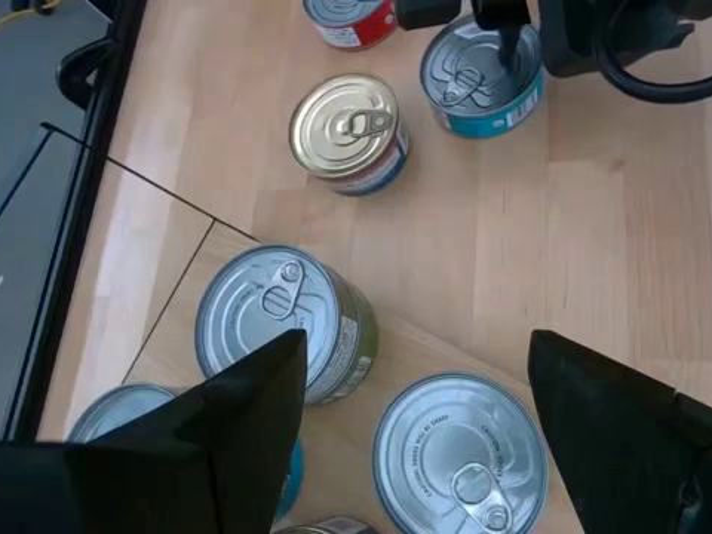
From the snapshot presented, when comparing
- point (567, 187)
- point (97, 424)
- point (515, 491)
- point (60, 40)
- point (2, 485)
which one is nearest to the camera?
point (2, 485)

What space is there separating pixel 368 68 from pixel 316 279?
236mm

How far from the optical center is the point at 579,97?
1.086 ft

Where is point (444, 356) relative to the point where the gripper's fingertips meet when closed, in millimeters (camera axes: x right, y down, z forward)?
(36, 31, 166)

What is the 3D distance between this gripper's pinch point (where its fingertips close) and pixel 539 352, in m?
0.03

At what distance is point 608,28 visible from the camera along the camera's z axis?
0.653ft

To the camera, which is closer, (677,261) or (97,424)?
(97,424)

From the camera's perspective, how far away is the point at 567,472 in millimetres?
87

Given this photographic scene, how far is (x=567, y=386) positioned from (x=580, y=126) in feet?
0.95

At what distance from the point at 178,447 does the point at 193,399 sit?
0.01 m

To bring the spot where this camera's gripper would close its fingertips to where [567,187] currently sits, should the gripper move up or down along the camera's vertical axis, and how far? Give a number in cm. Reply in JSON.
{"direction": "up", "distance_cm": 7.4}

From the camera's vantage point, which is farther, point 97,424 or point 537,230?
point 537,230

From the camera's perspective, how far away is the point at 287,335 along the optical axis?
0.10 meters

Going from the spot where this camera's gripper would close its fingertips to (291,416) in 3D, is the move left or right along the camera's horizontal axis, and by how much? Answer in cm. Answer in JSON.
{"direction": "left", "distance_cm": 2.7}

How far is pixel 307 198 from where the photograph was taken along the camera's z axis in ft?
1.30

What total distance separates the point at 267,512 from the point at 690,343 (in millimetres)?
278

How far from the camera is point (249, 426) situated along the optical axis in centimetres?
7.1

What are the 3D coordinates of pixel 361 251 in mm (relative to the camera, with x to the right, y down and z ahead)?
(4, -12, 363)

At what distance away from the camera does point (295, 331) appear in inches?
4.17

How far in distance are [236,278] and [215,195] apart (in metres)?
0.19

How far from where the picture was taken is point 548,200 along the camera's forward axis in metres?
0.32

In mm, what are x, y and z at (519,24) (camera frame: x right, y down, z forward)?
(94, -139, 272)

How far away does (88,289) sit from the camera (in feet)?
1.52

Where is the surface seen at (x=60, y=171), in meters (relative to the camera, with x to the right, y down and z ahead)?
(-0.309, -0.100, 0.512)

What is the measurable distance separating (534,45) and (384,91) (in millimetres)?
105

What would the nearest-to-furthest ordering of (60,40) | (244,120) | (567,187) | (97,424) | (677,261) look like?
(97,424)
(677,261)
(567,187)
(244,120)
(60,40)
